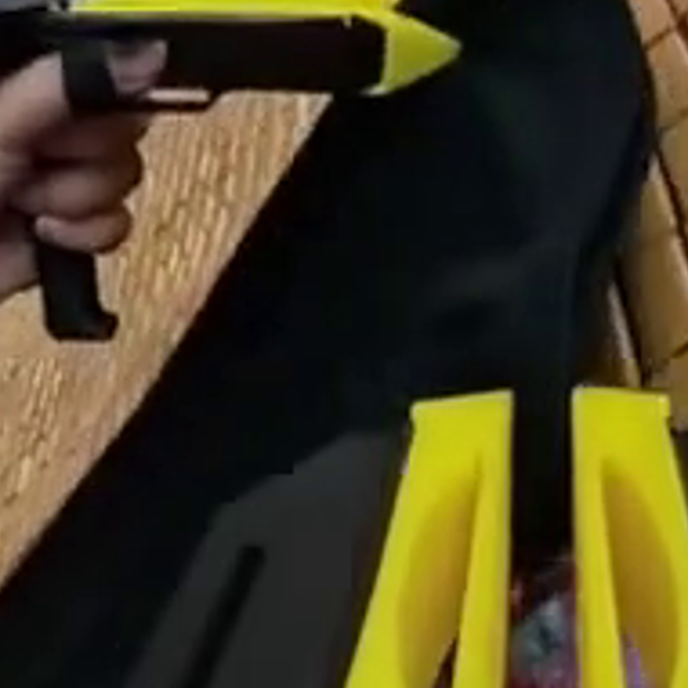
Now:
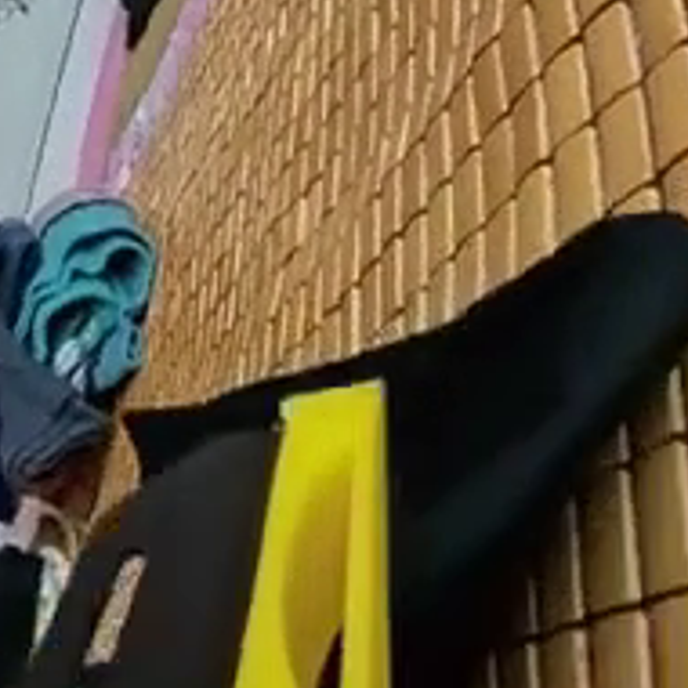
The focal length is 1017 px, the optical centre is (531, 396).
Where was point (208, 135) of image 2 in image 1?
out of view
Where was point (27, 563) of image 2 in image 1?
out of view
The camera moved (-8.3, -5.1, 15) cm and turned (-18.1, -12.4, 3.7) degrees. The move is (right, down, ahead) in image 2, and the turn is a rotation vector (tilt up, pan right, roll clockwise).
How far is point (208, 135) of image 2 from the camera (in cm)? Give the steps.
Match in image 1: out of view, so can't triangulate
Estimated depth ≈ 89.1 cm
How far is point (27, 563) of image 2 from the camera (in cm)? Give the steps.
Match in image 1: out of view, so can't triangulate
Estimated depth ≈ 99.3 cm
